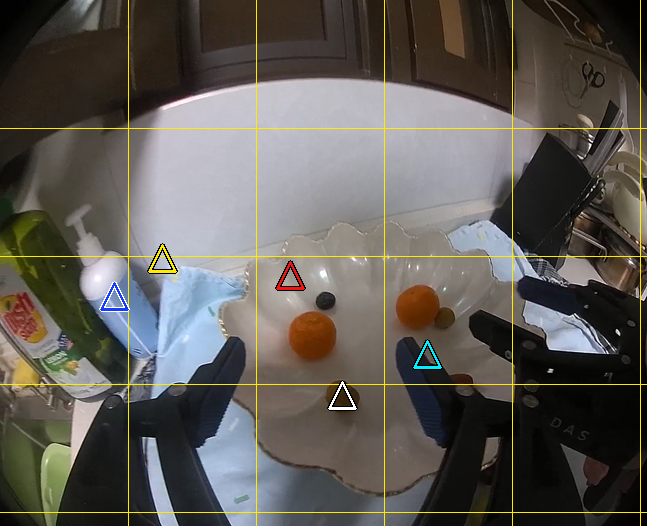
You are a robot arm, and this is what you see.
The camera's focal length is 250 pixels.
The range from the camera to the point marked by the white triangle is 17.6 cm.
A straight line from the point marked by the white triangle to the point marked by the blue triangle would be 22.3 cm long.
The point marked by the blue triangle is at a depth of 17.3 cm.
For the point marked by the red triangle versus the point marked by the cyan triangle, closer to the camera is the point marked by the cyan triangle.
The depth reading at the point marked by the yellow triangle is 24.7 cm.
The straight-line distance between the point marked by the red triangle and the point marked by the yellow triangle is 15.5 cm.
